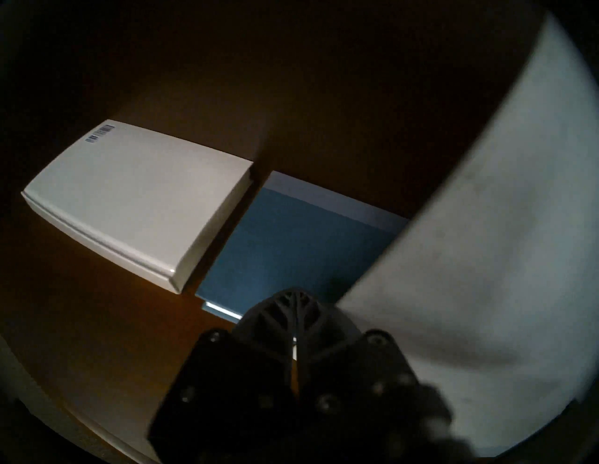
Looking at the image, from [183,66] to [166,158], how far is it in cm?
9.7

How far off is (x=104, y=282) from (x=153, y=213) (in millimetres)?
78

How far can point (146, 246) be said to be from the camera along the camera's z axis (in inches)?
6.90

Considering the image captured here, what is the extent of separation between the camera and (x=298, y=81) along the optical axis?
0.586 ft

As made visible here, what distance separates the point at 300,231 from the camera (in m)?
0.21

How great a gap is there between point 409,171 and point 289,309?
0.604ft

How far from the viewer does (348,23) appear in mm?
135

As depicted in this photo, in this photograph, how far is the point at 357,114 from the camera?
0.19 m

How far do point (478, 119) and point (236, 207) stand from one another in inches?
9.31

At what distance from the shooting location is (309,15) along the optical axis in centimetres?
13.8

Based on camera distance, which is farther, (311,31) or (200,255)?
(200,255)

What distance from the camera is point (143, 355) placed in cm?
15.8

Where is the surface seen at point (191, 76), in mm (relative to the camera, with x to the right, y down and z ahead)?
(-101, -149, 200)

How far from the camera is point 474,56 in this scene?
12.1 cm

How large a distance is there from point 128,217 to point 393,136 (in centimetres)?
24.3

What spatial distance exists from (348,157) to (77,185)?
0.28 m

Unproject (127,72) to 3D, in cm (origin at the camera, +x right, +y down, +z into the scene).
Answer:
(-18.7, -17.6, 21.0)

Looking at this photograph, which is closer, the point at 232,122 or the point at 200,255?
the point at 200,255

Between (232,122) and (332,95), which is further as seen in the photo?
(232,122)

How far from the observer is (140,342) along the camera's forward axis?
6.42 inches

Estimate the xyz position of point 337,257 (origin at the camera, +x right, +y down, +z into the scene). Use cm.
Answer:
(3.8, 2.5, 20.4)
